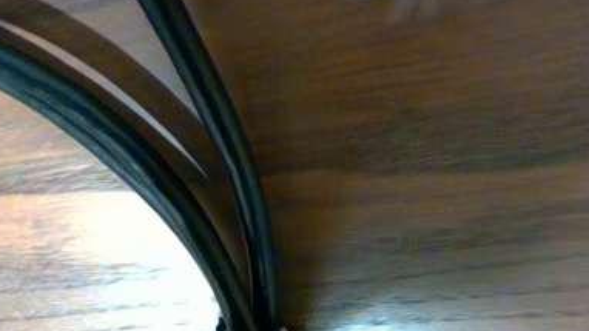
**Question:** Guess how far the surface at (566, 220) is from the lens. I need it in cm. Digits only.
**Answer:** 7.6

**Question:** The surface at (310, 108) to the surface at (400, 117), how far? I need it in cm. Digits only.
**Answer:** 1.2

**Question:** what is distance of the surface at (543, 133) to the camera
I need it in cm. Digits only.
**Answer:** 7.0

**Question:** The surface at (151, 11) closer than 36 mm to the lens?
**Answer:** No.

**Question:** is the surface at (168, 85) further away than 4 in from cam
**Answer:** No.

